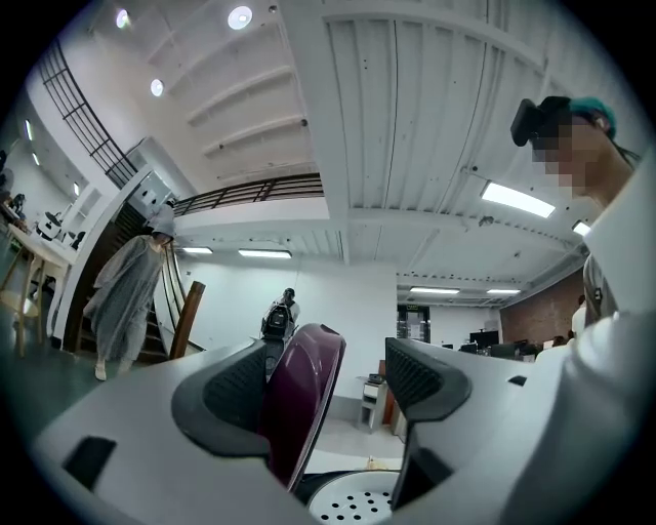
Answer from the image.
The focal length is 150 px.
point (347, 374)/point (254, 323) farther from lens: Point (254, 323).
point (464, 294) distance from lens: 388 centimeters.
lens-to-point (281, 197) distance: 262 centimeters.
